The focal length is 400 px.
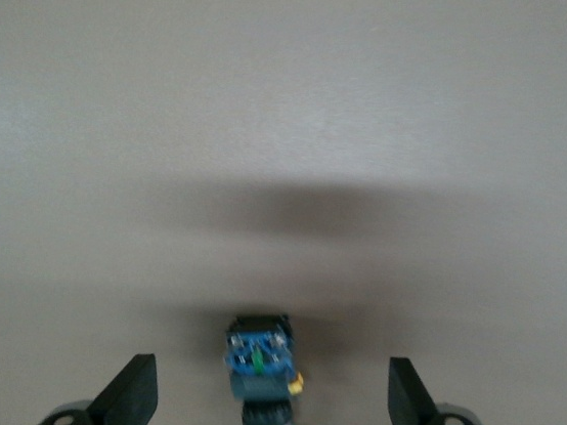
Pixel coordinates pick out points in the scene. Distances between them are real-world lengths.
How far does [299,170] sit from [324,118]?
0.03m

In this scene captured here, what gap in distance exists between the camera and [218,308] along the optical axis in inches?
9.49

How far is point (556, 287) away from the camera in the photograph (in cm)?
21.7

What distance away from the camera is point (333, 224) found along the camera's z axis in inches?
8.97

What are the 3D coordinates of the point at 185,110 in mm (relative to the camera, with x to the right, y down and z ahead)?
(-56, -58, 231)

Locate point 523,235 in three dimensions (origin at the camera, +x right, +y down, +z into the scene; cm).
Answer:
(13.6, 1.3, 21.7)

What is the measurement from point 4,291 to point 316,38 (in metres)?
0.24

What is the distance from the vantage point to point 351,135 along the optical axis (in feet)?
0.73

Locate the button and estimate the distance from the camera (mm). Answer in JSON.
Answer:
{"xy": [262, 385], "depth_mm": 211}

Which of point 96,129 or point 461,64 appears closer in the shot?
point 461,64

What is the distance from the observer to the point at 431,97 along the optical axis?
215mm

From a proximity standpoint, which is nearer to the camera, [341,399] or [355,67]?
[355,67]

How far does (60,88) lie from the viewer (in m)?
0.24

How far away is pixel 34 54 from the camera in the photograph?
237 mm

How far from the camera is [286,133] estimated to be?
0.740 ft

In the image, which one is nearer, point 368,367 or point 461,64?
point 461,64

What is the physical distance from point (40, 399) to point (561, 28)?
381mm

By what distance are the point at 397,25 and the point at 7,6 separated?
8.70 inches
